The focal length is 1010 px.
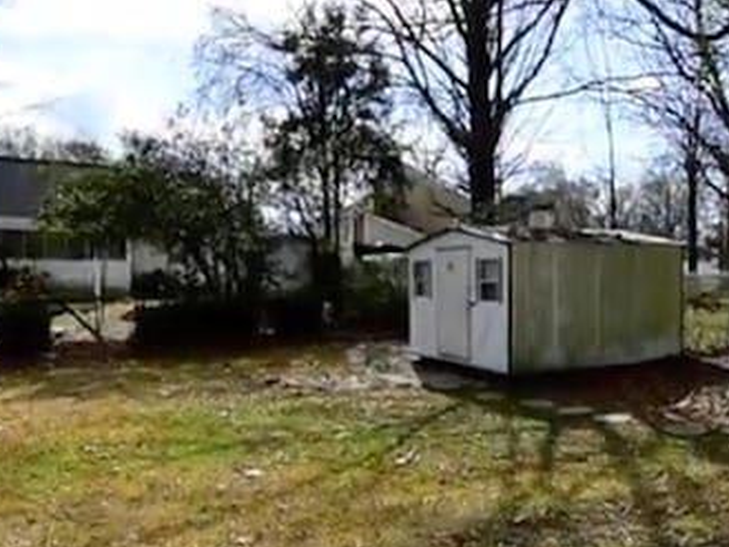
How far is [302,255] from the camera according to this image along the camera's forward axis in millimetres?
17861

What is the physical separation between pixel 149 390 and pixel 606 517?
22.3ft

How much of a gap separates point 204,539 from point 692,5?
8143 mm

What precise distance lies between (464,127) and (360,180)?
307 centimetres

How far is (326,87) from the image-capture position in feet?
64.8

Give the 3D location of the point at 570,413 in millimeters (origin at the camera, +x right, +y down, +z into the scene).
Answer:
(1827, 1239, 8816)

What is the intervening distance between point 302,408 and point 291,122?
11349 mm

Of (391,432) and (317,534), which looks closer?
(317,534)

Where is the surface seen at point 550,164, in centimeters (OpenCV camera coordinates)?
(511, -298, 2721)

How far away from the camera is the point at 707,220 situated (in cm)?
4745

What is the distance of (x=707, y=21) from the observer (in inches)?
398

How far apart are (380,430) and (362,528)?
2977 mm

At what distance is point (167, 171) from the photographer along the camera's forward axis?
16.4 m

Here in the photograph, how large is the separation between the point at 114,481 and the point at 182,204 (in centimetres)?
1001

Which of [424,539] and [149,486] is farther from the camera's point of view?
[149,486]

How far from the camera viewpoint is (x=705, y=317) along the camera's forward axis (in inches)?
656

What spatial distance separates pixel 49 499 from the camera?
6087 millimetres

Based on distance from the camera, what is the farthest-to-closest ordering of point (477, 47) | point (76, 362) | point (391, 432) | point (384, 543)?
point (477, 47), point (76, 362), point (391, 432), point (384, 543)

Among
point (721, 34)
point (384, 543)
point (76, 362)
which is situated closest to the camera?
point (384, 543)

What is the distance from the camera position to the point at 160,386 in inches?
448

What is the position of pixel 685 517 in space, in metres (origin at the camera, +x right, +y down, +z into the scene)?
(1.68, 1.28, 5.16)

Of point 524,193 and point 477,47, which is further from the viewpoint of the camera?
point 524,193

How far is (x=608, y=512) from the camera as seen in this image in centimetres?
533
